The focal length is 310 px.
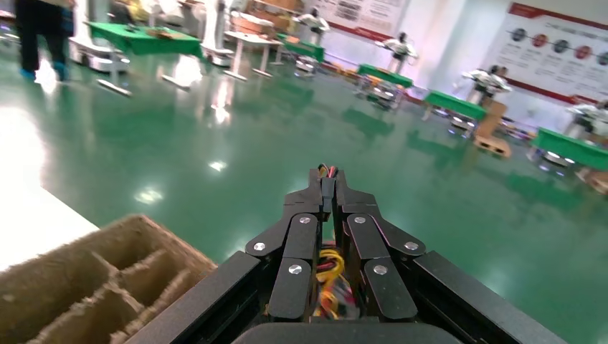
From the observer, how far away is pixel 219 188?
257.3 centimetres

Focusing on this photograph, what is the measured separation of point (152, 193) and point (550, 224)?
14.003 feet

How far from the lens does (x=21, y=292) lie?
18.74 inches

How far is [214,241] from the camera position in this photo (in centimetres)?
204.6

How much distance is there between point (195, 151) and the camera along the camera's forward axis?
3.002m

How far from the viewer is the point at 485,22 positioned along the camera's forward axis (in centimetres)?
735.3

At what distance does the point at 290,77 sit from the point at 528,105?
567.6cm

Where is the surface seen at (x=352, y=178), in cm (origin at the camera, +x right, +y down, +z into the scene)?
(50.6, 3.2, 346.4)

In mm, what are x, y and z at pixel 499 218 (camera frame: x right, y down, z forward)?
(2171, 485, 3497)

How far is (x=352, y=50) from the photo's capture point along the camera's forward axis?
29.588 ft

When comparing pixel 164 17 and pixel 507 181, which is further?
pixel 164 17

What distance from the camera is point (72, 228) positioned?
91.1 centimetres

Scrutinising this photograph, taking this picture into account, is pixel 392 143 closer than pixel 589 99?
Yes

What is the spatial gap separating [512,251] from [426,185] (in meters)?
1.130

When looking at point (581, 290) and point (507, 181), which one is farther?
point (507, 181)

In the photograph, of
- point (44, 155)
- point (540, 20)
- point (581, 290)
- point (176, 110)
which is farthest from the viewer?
point (540, 20)

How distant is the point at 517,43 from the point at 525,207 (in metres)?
5.243

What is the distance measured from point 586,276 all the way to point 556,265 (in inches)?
10.32

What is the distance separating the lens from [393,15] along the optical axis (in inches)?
325.53

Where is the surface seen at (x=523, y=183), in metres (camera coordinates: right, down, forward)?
(3.234, 0.107, 4.634)

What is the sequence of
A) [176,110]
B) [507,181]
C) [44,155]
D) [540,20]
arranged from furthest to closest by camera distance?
[540,20]
[507,181]
[176,110]
[44,155]

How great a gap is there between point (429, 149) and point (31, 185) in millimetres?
5018

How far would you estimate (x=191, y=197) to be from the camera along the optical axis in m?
2.384
